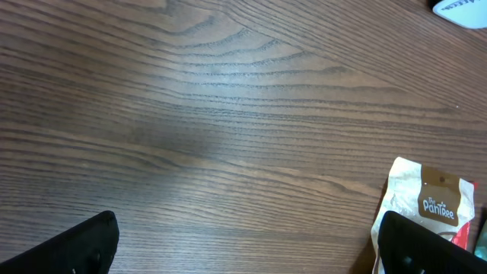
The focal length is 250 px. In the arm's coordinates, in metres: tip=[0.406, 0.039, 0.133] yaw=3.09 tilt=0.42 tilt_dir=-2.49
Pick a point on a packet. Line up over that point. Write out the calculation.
Packet: at (428, 195)
Going straight down, the gripper lands at: (194, 145)
Gap right in the picture ≈ 0.296 m
Gap up in the picture ≈ -0.080 m
Picture right, in the arm's axes = (cos(yaw), sin(yaw)) = (cos(3.09), sin(3.09)) = (-0.999, 0.052)
Picture up, in the arm's axes = (-sin(yaw), cos(yaw)) = (-0.052, -0.999)
Move = gap right * picture right + gap up * picture up = 0.296 * (-0.999, 0.052) + (-0.080) * (-0.052, -0.999) = (-0.292, 0.095) m
New position = tip + move = (0.406, 0.039) + (-0.292, 0.095) = (0.114, 0.134) m
Length of the move = sqrt((-0.292)^2 + 0.095^2) = 0.307 m
Already lined up (within 0.02 m)? 0.307 >= 0.02, so no
